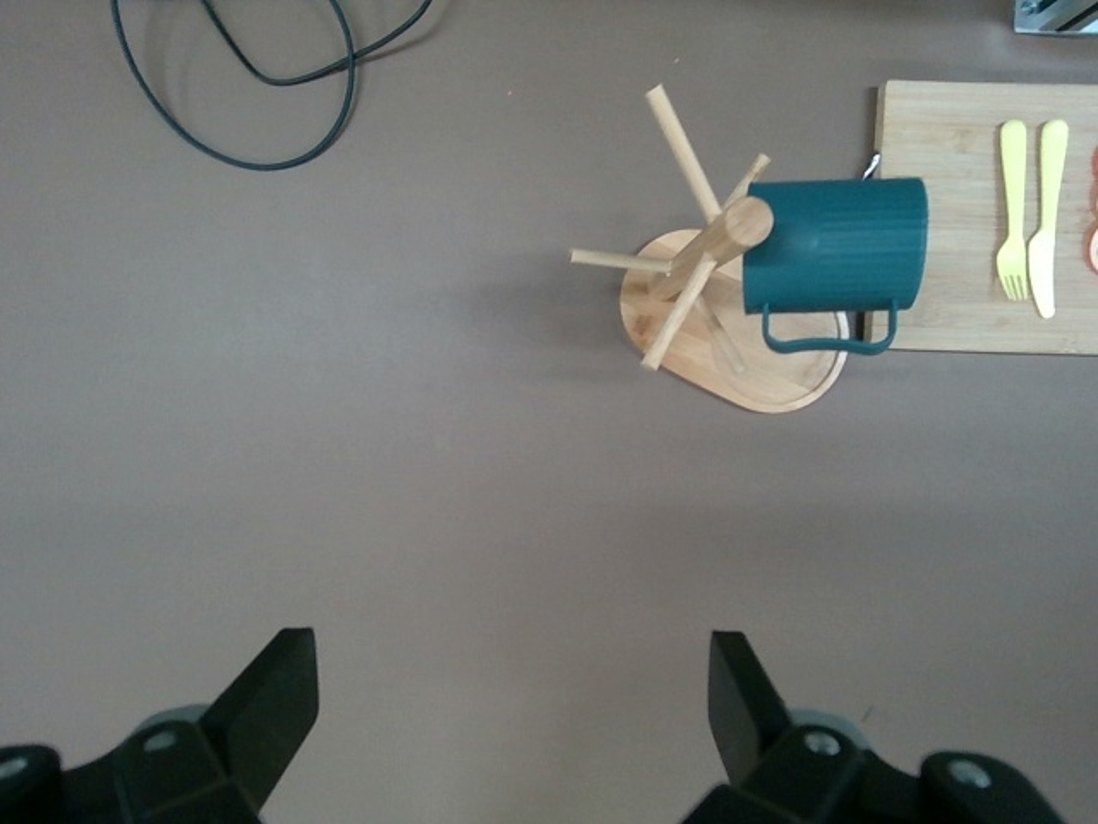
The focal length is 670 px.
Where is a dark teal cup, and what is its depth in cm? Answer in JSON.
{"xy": [844, 249], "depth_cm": 37.3}
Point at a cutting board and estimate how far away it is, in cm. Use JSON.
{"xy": [935, 127], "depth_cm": 59.5}
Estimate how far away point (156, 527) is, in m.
0.640
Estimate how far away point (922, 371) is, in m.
0.627
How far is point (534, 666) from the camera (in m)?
0.649
